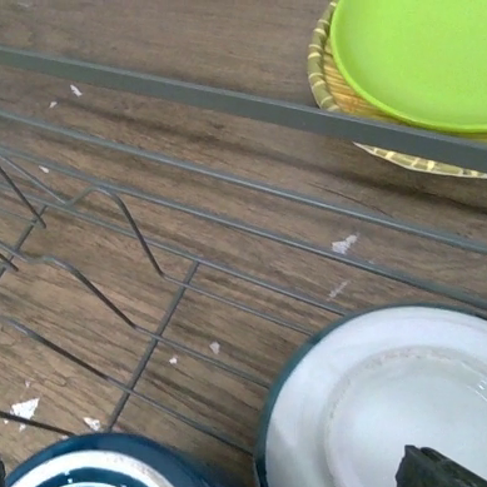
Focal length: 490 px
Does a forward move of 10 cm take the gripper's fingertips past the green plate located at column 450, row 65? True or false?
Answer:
false
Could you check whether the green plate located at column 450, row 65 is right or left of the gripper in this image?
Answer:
right
